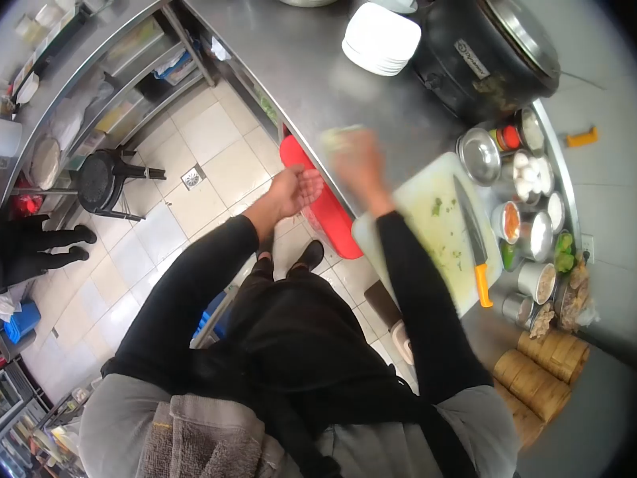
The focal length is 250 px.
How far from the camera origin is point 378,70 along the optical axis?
44.5 centimetres

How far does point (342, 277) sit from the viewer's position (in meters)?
1.414

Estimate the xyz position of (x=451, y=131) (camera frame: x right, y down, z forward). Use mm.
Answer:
(385, -309, 583)

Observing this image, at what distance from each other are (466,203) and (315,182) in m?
0.377

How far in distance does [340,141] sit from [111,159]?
109.6 centimetres

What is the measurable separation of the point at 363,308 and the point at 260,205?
1202mm

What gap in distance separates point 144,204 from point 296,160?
1.094m

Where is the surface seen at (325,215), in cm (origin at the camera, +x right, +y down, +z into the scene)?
(2.4, -7.6, 80.2)

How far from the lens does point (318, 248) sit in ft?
4.289

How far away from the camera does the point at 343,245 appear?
32.21 inches

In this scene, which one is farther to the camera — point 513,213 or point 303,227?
point 303,227

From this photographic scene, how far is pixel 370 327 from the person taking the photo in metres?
1.480

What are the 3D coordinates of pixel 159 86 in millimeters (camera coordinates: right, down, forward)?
(-862, -852, 949)

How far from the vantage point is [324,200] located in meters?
0.759

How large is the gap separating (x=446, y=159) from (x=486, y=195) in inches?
8.25

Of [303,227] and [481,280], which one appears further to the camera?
[303,227]

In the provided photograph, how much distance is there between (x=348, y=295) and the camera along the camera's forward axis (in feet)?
4.719

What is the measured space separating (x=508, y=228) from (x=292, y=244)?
1.058 meters

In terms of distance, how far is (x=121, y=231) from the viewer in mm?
1238

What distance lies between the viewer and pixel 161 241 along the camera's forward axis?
1.255m
